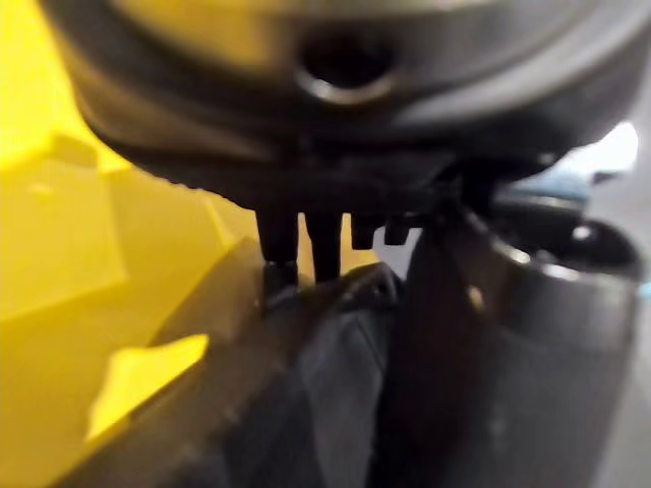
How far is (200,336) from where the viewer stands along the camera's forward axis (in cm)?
12.2

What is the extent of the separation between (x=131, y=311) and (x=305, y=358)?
75 millimetres

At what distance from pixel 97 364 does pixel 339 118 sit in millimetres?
102

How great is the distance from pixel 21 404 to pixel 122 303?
1.46 inches

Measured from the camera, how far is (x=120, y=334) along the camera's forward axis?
99 mm

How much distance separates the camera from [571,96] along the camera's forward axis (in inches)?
1.41

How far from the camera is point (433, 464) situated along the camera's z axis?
5.4cm

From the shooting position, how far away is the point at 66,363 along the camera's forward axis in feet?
0.277

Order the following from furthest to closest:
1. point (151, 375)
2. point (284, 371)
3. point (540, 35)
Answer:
point (151, 375)
point (284, 371)
point (540, 35)

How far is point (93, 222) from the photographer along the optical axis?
10.4cm

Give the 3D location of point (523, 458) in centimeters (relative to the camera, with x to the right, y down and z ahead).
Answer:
(2.9, 3.1, 4.7)

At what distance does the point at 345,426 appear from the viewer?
0.065 metres

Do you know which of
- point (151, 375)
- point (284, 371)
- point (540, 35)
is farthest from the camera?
point (151, 375)

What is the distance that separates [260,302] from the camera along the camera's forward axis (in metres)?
0.152

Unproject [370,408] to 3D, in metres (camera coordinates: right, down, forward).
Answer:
(0.007, 0.034, 0.070)

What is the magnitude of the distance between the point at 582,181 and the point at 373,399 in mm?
59

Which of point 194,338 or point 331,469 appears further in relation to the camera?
point 194,338

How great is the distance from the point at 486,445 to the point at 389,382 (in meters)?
0.021

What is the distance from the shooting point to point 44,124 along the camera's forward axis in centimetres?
10.1

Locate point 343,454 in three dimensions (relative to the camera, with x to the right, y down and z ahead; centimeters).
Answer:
(0.1, 4.0, 6.3)

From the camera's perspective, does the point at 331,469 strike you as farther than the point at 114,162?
No

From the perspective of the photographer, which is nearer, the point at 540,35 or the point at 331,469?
the point at 540,35

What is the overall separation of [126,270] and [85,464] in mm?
58
